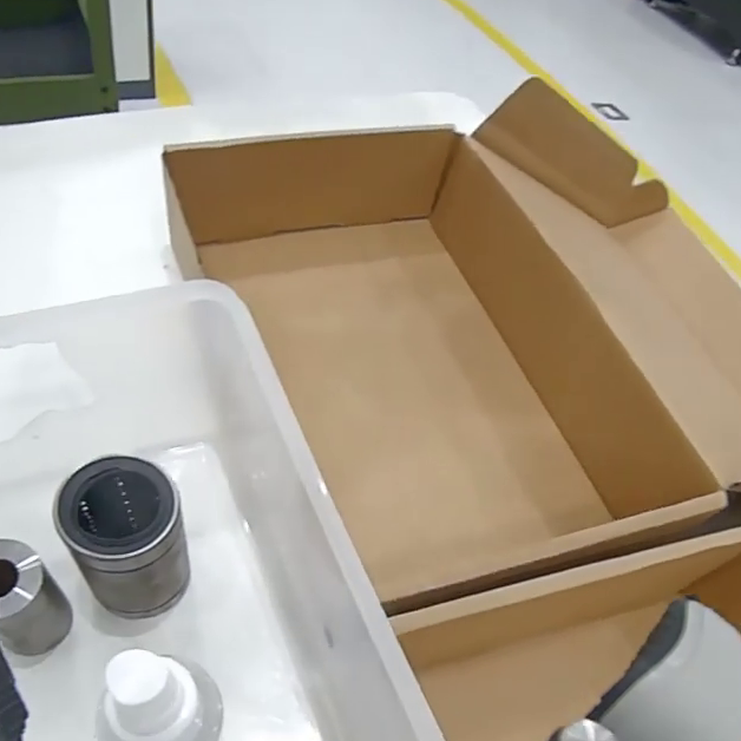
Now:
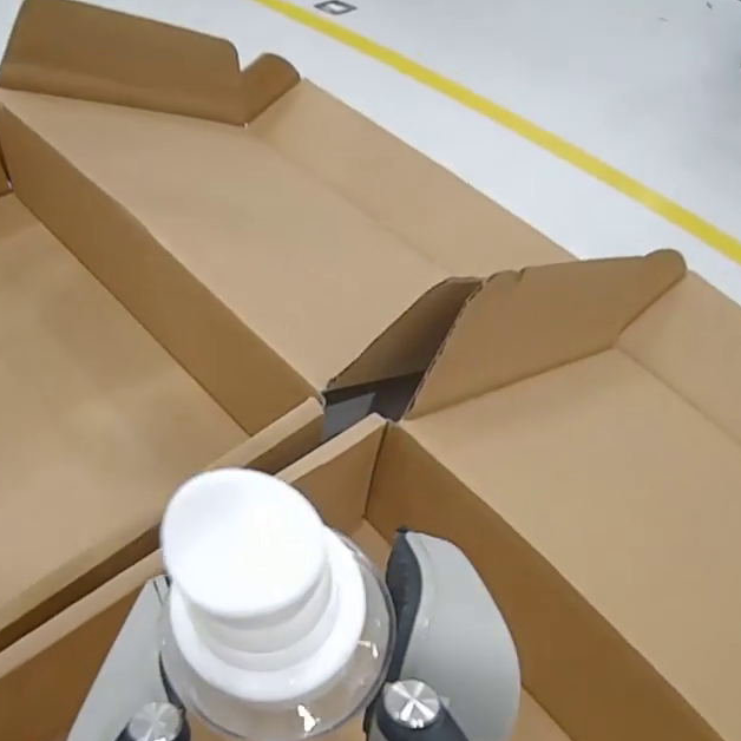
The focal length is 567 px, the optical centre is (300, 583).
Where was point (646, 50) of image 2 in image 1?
out of view
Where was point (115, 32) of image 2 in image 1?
[568, 127]
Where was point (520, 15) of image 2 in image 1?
out of view
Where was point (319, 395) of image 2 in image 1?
[724, 492]
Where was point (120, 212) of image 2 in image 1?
[573, 285]
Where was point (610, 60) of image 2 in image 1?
out of view
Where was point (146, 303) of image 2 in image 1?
[545, 357]
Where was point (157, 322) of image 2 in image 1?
[546, 374]
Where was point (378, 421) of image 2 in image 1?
out of view
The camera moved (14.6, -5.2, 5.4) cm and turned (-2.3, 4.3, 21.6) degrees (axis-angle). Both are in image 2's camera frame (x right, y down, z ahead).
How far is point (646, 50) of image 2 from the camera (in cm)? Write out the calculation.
In image 1: out of view, so can't triangulate
Estimated depth ≈ 192.8 cm
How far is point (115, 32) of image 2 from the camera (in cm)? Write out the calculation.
In image 1: (568, 127)
Lens distortion: too large to triangulate
Estimated depth ≈ 33.5 cm
